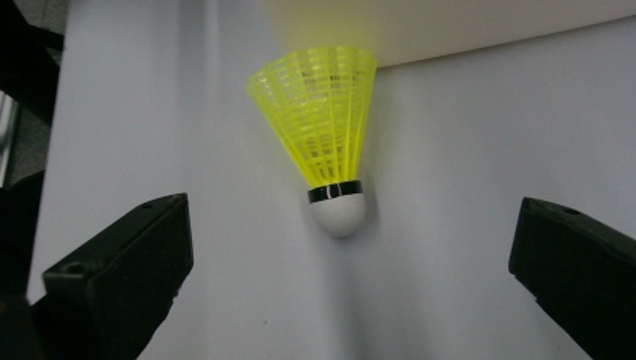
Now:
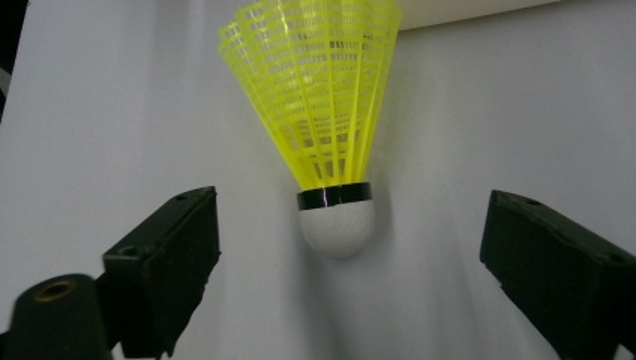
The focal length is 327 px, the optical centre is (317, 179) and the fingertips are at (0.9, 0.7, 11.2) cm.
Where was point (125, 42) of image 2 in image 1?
[155, 78]
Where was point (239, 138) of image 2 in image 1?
[255, 152]
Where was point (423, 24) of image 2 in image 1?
[394, 63]
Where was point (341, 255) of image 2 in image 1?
[341, 235]
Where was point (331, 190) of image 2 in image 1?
[333, 187]
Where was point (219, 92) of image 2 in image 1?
[237, 117]
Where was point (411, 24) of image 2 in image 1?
[385, 63]
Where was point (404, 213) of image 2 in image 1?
[386, 202]
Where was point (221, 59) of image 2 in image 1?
[247, 96]
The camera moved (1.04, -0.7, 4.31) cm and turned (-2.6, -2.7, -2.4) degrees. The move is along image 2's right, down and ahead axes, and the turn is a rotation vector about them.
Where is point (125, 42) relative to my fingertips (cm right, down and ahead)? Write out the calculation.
In image 1: (155, 78)
Lens distortion: small
With the camera's turn undone = (155, 78) rotated by (2.6, 2.7, 2.4) degrees = (176, 58)
Parallax in x = 176 - 125 = 51 px
Pixels from centre = 176 - 317 = -141 px
Depth = (focal length * move right - pixels from centre * move ahead) / parallax = (327 * 1.04 - (-141) * 4.31) / 51 = (340.08 - (-607.71)) / 51 = 947.79 / 51 = 18.6 cm
Right of the camera = (x - centre x) * depth / focal length = (125 - 317) * 18.6 / 327 = -10.9 cm
Down from the camera = (y - centre y) * depth / focal length = (42 - 179) * 18.6 / 327 = -7.8 cm
Offset = (right, down, depth) - fingertips = (-10.9, -7.8, 18.6) - (0.9, 0.7, 11.2) = (-11.8, -8.5, 7.4) cm
If I closed now, would that point be between the fingertips? no
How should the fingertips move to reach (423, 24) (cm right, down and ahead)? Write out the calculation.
In image 1: (394, 63)
Lens distortion: small
With the camera's turn undone = (394, 63) rotated by (2.6, 2.7, 2.4) degrees = (417, 48)
Parallax in y = 48 - 24 = 24 px
Pixels from centre = 48 - 179 = -131 px
Depth = (focal length * move down - pixels from centre * move ahead) / parallax = (327 * (-0.7) - (-131) * 4.31) / 24 = (-228.9 - (-564.61)) / 24 = 335.71 / 24 = 14.0 cm
Right of the camera = (x - centre x) * depth / focal length = (423 - 317) * 14.0 / 327 = 4.5 cm
Down from the camera = (y - centre y) * depth / focal length = (24 - 179) * 14.0 / 327 = -6.6 cm
Offset = (right, down, depth) - fingertips = (4.5, -6.6, 14.0) - (0.9, 0.7, 11.2) = (3.6, -7.3, 2.8) cm
If I closed now, would that point be between the fingertips? no
